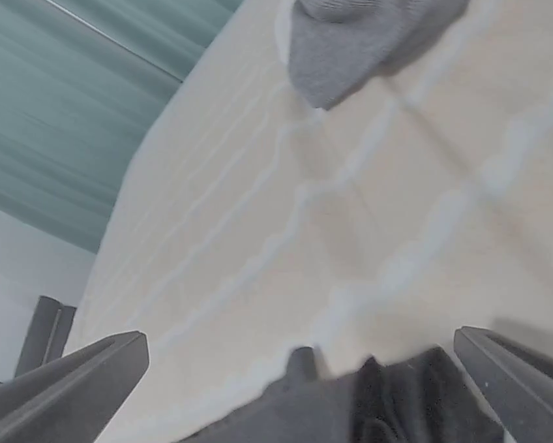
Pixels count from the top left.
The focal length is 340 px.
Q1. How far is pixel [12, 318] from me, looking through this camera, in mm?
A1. Depth: 1970 millimetres.

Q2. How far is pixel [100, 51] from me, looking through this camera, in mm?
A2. Depth: 1330 millimetres.

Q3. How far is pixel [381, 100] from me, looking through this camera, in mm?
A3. Depth: 188 millimetres.

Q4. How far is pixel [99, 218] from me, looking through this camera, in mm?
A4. Depth: 2167 millimetres.

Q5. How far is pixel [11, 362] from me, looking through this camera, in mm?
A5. Depth: 1854 millimetres.

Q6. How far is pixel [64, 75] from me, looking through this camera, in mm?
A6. Depth: 1397 millimetres.

